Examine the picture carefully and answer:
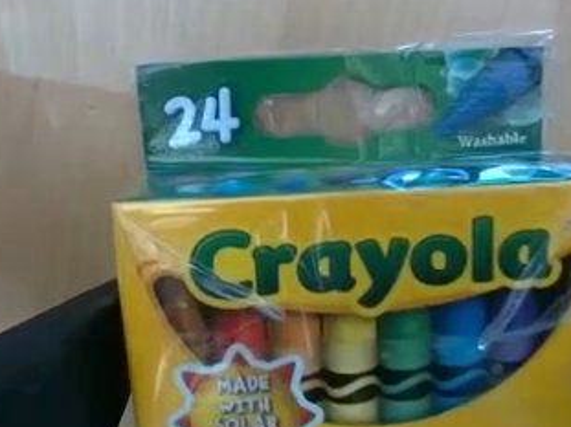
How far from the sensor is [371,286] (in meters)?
0.08

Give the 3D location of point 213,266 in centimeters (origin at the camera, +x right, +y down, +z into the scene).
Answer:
(-0.9, 0.7, 7.9)

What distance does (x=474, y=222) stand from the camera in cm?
7.7

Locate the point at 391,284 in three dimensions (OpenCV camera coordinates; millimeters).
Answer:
(14, 9, 78)

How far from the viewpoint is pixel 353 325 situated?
0.261ft

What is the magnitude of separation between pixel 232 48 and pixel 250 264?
0.04m

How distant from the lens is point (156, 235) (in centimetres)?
7.9

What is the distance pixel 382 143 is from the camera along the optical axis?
0.10m

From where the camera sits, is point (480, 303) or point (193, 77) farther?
point (193, 77)

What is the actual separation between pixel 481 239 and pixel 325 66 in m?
0.04

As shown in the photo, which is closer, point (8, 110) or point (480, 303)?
point (480, 303)

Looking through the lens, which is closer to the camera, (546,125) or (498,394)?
(498,394)

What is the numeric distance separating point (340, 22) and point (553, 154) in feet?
0.15

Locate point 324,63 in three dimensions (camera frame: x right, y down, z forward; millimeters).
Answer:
(7, -25, 99)

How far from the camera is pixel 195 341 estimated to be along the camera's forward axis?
0.08m

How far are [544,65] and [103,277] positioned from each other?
0.09m

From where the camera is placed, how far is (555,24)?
0.10m

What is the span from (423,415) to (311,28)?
65mm

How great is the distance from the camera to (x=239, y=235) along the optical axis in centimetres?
7.8

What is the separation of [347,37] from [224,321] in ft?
0.18

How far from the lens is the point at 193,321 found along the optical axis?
81mm
